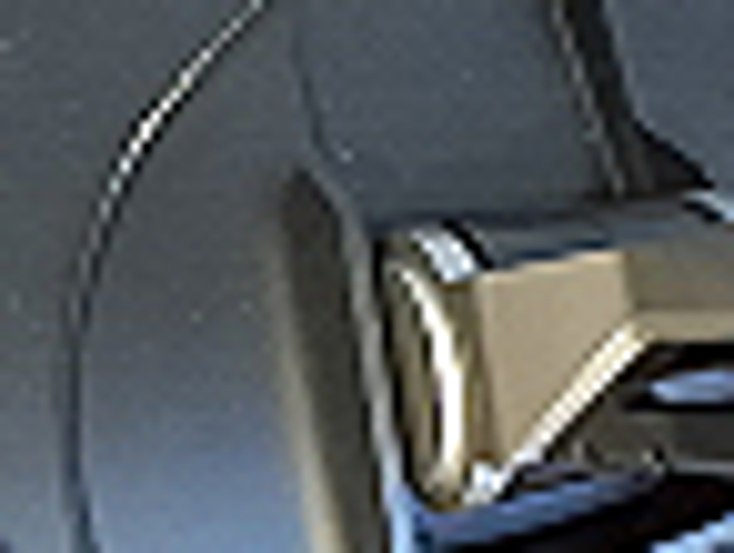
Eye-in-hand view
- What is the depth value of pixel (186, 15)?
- Pixel (186, 15) sits about 0.449 metres away.
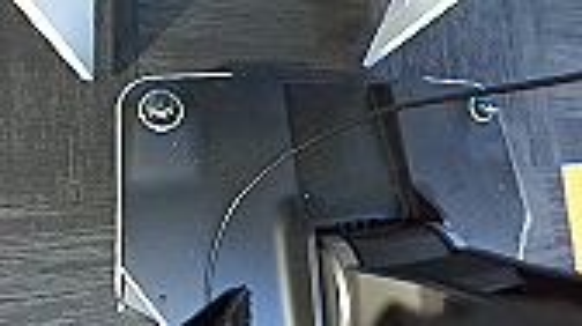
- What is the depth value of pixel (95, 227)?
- Pixel (95, 227) sits about 0.598 metres away.
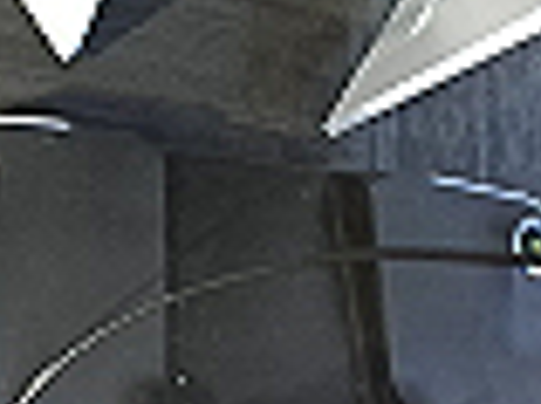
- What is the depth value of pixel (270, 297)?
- Pixel (270, 297) sits about 0.521 metres away.
